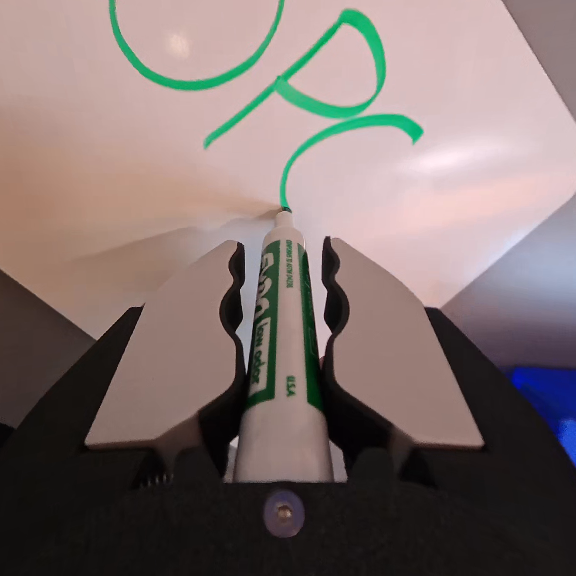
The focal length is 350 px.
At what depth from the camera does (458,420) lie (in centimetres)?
6.8

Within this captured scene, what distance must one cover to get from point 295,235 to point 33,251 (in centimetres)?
11.8

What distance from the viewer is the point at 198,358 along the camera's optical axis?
0.079 meters

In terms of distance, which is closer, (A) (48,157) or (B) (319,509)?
(B) (319,509)

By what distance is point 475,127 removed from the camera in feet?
0.503

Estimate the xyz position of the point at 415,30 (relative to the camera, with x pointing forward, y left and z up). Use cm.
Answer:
(13.8, -5.2, 10.5)

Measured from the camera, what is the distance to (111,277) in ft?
0.527

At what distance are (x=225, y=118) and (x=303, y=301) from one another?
93 mm

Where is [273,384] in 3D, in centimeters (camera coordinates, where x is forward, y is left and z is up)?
(7.3, 0.3, -2.0)

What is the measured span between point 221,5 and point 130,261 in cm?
11.1

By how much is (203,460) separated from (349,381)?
0.032 metres

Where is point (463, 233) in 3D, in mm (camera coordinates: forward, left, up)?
(170, -85, 26)

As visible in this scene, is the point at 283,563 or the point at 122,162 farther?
the point at 122,162

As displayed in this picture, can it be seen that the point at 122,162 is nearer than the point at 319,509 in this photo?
No

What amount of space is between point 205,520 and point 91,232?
0.457 ft

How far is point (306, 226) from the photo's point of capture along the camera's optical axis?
6.35 inches

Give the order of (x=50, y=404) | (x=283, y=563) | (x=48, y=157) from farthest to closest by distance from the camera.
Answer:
(x=48, y=157)
(x=50, y=404)
(x=283, y=563)

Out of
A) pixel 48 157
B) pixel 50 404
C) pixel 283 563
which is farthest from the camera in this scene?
pixel 48 157

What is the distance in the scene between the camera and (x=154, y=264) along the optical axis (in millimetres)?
160

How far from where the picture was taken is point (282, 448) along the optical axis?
64mm

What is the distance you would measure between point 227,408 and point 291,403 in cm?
1.3

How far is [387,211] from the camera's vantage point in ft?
0.533

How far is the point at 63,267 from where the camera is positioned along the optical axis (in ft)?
0.515
